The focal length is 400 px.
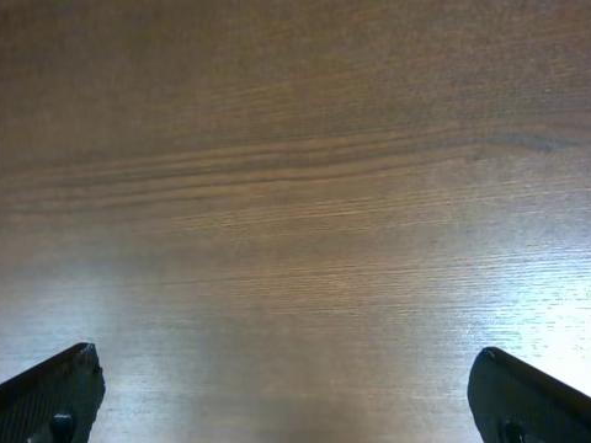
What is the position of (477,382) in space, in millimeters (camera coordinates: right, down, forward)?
(43, 38, 94)

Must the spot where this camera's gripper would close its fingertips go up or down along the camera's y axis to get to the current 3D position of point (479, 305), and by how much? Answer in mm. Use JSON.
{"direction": "down", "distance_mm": 26}

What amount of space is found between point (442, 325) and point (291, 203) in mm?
144

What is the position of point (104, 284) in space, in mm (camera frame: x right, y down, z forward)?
(-168, 56, 346)

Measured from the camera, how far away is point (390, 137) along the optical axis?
0.28m

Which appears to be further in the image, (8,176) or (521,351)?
(8,176)

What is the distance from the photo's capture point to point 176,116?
11.79 inches

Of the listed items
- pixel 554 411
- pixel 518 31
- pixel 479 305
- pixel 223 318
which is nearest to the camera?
pixel 554 411

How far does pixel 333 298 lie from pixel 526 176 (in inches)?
6.23

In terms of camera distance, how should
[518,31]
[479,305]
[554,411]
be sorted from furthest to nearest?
[479,305]
[518,31]
[554,411]

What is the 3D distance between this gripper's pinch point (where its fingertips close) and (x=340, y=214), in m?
0.21

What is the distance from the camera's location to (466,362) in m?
0.30

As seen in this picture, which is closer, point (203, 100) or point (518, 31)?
point (518, 31)

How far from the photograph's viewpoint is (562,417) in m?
0.07

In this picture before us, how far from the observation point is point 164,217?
32.0cm

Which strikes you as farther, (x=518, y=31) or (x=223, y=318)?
(x=223, y=318)

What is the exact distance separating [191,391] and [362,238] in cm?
20.9

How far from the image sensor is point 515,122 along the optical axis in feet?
0.85

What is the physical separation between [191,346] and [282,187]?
0.16 metres

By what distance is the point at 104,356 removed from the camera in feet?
1.19

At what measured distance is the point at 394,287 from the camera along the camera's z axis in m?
0.30

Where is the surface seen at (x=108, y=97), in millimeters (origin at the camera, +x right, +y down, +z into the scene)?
(-145, -96, 306)

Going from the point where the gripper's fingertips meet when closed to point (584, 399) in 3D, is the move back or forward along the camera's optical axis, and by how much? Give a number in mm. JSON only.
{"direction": "back", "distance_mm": 26}

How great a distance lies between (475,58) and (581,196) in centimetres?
11.3

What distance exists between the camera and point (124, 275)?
13.35 inches

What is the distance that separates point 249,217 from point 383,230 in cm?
10.1

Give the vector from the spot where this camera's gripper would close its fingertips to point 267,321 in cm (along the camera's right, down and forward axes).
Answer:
(-2.0, 4.7, 23.0)
